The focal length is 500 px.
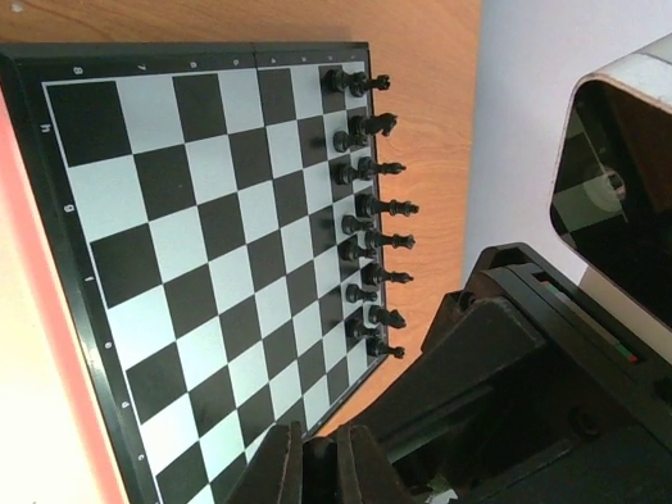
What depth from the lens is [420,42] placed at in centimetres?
51.5

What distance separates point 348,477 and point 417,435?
0.040 m

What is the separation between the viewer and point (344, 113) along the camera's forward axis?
374mm

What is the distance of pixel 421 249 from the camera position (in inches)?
22.45

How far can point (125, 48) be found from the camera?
218 millimetres

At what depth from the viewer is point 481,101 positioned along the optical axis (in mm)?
740

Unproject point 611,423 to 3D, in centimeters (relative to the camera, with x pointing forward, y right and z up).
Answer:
(10.6, 5.8, -3.6)

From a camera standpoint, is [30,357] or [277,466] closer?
[277,466]

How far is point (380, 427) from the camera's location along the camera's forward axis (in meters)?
0.103

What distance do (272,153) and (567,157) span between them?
22.5cm

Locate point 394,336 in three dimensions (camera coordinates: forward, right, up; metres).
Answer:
(0.528, 0.061, -0.089)

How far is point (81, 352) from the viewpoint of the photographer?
21.1 cm

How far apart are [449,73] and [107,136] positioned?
0.468 m

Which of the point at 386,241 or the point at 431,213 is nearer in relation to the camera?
the point at 386,241

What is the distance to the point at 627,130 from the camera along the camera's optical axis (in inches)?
3.48

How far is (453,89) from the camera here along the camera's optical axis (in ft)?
1.994

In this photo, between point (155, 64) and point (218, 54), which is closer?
point (155, 64)

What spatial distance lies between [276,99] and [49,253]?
0.164 m

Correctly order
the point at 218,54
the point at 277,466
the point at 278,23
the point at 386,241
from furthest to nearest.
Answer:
the point at 386,241 → the point at 278,23 → the point at 218,54 → the point at 277,466

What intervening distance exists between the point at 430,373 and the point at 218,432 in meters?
0.212

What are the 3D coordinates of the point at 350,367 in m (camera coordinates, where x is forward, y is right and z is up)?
(0.419, 0.012, -0.097)

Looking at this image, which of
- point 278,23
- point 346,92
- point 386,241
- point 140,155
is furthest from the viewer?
point 386,241
